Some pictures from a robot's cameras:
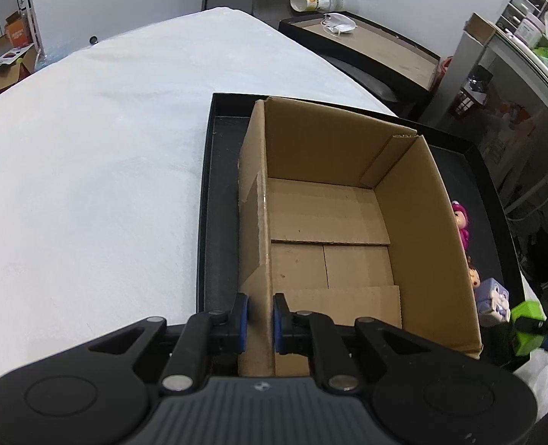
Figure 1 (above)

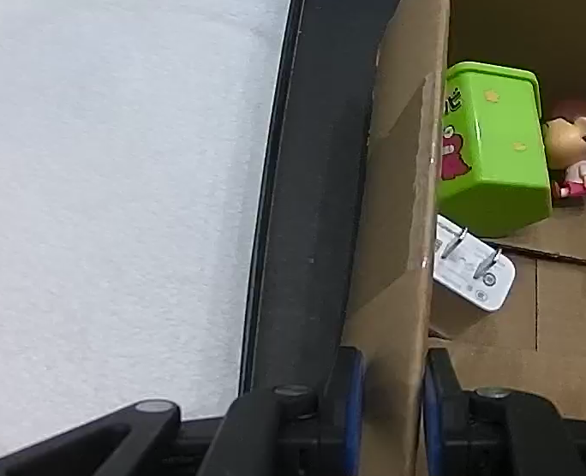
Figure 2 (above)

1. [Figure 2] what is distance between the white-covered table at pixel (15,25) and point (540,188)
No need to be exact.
25 cm
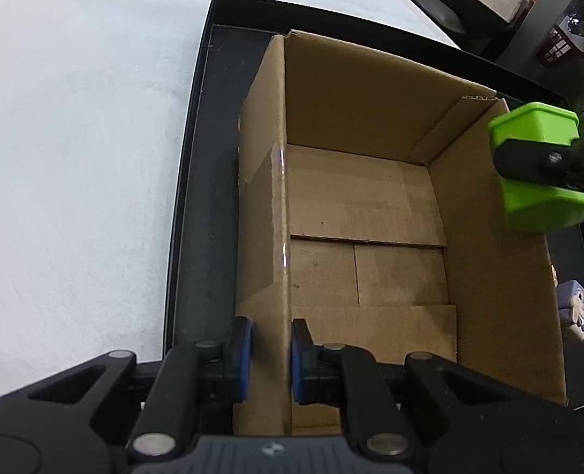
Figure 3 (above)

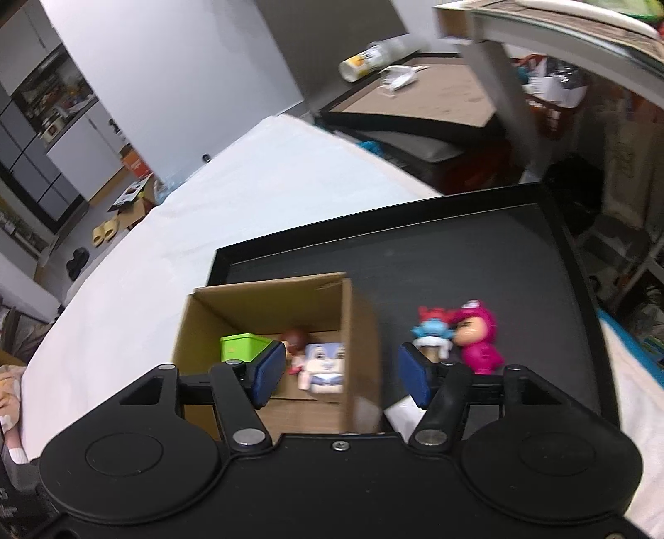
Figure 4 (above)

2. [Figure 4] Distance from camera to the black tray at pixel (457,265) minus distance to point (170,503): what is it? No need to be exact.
27 cm
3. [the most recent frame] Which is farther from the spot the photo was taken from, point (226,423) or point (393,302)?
point (393,302)
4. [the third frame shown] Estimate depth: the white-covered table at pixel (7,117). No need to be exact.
23 cm
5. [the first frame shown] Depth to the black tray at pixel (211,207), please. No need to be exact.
26 cm
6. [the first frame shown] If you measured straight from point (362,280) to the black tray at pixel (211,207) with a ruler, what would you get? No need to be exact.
15 cm
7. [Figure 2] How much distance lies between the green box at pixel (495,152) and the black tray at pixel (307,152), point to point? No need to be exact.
9 cm
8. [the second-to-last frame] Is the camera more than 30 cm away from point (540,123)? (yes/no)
no
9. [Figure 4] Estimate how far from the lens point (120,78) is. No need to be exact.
92 cm
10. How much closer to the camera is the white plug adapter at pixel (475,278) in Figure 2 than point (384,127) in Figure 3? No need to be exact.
5 cm
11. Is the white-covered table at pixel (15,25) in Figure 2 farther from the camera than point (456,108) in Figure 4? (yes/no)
no
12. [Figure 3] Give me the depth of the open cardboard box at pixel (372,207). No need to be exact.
26 cm
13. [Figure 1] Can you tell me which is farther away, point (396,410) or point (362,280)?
point (362,280)
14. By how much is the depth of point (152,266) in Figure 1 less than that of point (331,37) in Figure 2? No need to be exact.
7 cm
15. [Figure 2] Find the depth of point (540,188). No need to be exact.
21 cm
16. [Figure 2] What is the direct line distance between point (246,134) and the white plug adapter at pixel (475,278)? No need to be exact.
12 cm
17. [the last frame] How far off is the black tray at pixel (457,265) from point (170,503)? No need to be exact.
31 cm
